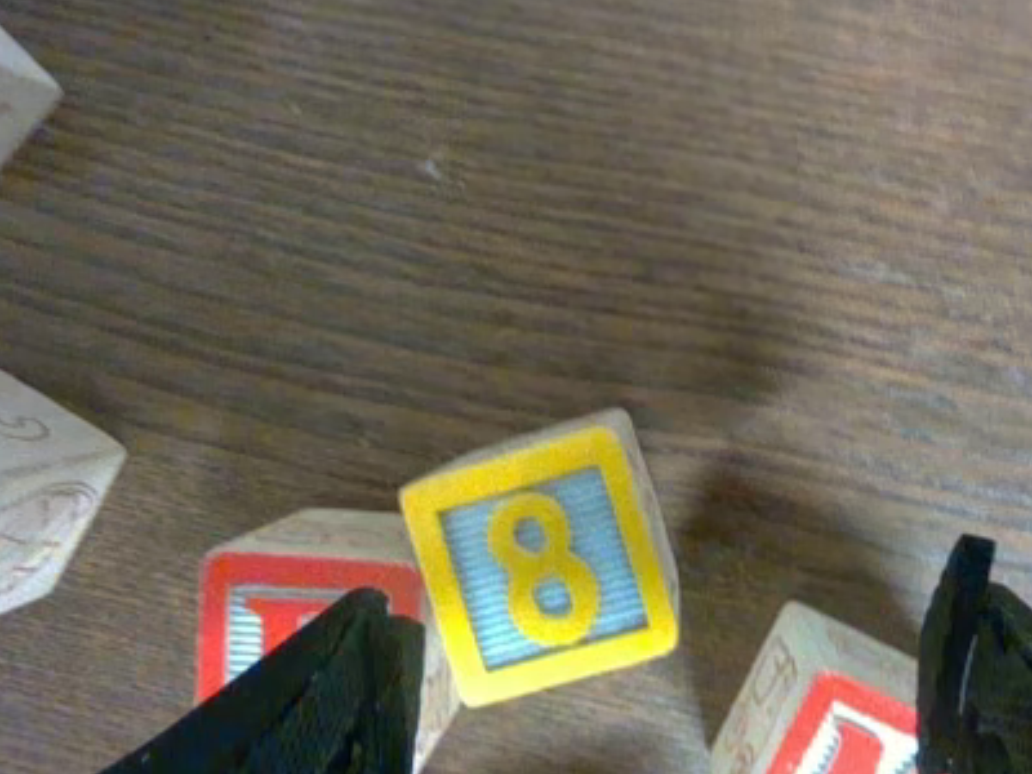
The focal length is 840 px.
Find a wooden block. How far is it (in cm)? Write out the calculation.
Pixel: (537, 530)
Edge pixels: (510, 443), (582, 677)
Size in the image = √((582 − 510)² + (677 − 443)²) = 245 px
True size ≈ 3.2 cm
Distance = focal length × true size / size in the image = 840 × 3.2 / 245 = 11.0 cm
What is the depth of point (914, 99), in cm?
13.9
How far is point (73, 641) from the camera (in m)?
0.145
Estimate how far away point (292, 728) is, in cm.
6.3
